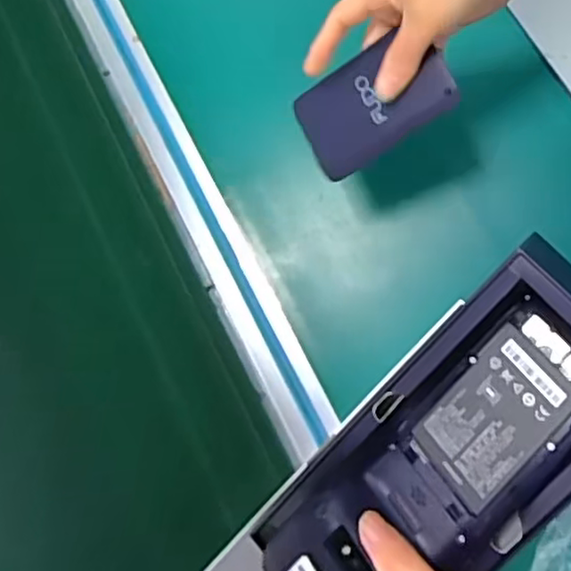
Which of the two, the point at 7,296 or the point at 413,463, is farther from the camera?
the point at 7,296

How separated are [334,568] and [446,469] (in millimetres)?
77

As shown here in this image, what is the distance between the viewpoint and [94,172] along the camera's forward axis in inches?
22.92

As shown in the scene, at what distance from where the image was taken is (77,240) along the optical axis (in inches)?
23.12

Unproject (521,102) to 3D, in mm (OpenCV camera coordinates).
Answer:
(204, -157, 502)

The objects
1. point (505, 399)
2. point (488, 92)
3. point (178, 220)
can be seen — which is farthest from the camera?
point (178, 220)

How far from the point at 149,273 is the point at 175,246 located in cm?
3.1

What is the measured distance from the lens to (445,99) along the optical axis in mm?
383

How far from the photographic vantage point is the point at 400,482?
0.396 meters

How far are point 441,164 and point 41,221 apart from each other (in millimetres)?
342

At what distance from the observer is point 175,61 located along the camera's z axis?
595 mm

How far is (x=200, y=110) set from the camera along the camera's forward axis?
1.921 feet

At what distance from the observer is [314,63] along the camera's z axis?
1.372 ft

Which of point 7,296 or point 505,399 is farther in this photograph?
point 7,296

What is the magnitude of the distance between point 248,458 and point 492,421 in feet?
0.689

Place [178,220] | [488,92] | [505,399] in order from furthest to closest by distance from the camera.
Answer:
[178,220] → [488,92] → [505,399]

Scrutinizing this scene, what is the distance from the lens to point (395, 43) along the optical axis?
1.230 feet

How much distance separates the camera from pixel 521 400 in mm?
367

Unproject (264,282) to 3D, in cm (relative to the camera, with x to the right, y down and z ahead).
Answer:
(-1.3, -0.8, 54.7)

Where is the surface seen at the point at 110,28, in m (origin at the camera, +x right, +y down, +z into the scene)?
(-0.158, -0.241, 0.590)

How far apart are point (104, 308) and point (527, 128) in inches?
15.32

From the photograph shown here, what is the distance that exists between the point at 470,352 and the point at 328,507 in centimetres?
11.8

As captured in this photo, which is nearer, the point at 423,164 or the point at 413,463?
the point at 413,463
